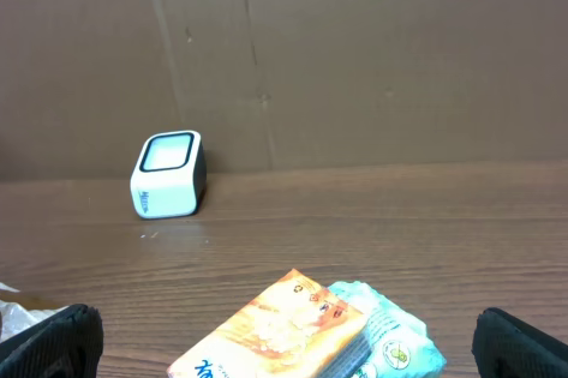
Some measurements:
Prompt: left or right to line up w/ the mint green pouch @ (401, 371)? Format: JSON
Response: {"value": "right"}

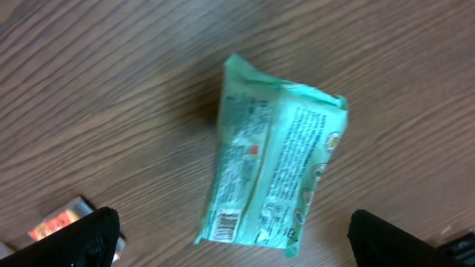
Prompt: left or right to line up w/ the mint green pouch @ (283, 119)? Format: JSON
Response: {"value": "right"}

